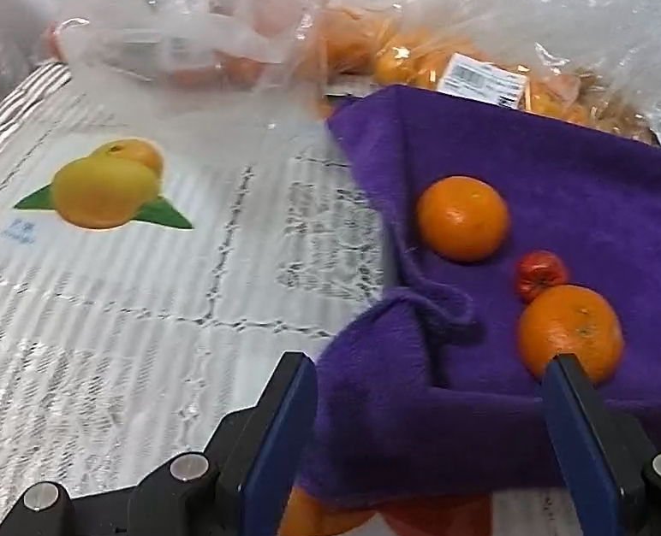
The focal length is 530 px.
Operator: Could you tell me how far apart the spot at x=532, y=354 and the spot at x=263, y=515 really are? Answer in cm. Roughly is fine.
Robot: 13 cm
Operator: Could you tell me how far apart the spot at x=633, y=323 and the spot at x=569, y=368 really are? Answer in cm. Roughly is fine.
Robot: 15 cm
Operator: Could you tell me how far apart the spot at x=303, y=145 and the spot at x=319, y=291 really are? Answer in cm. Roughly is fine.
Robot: 11 cm
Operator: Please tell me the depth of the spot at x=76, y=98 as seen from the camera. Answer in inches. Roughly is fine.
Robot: 12 in
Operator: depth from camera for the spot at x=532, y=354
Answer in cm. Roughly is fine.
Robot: 18 cm
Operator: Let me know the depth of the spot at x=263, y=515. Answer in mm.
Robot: 81 mm
